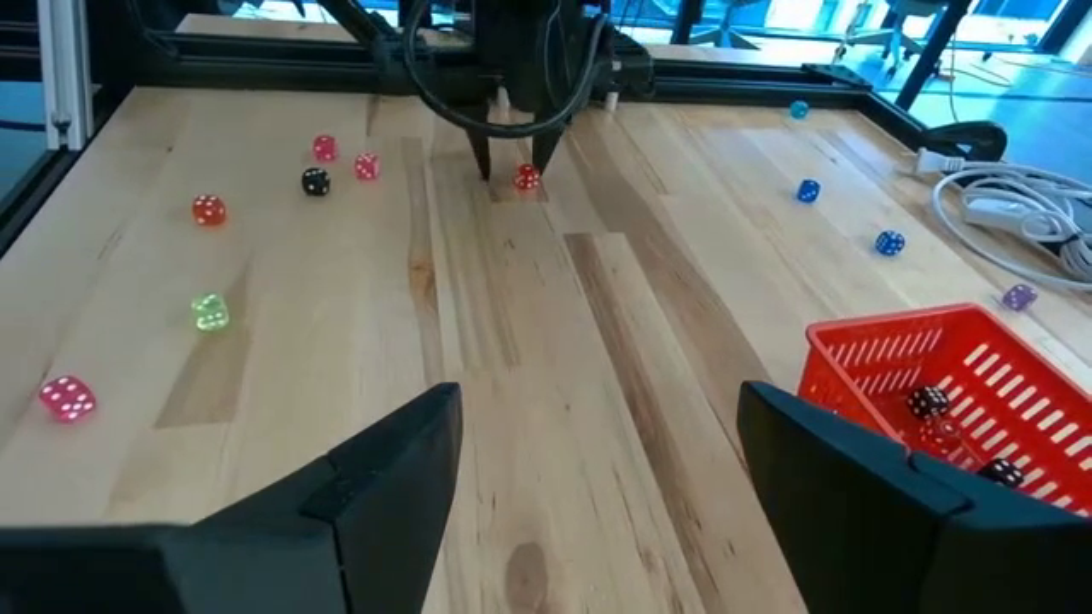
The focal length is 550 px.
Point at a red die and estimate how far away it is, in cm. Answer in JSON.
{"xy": [65, 394], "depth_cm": 22.7}
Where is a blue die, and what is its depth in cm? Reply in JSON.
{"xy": [889, 241], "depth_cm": 40.9}
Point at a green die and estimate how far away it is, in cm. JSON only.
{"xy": [210, 307], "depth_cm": 27.6}
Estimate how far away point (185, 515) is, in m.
0.208
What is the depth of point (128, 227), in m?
0.324
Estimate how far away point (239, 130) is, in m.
0.421
